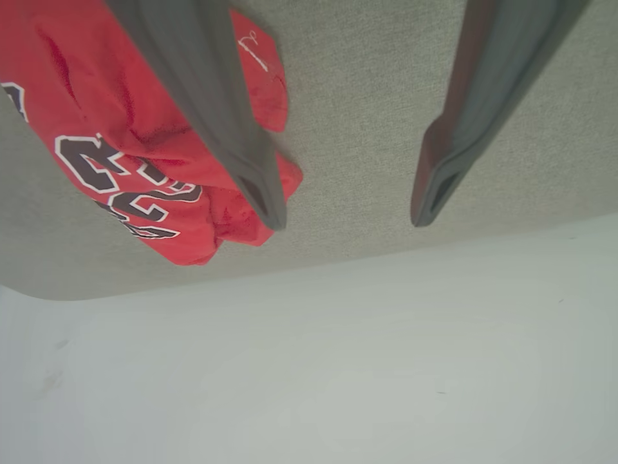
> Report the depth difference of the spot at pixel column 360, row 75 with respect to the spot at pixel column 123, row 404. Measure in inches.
-15.0 inches
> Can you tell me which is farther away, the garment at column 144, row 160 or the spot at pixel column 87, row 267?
the spot at pixel column 87, row 267
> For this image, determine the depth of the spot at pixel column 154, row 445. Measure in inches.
21.4 inches
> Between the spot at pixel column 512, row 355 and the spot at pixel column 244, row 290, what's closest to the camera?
the spot at pixel column 512, row 355
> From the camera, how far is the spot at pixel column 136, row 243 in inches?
16.4 inches
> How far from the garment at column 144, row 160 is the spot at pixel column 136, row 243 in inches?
9.6 inches
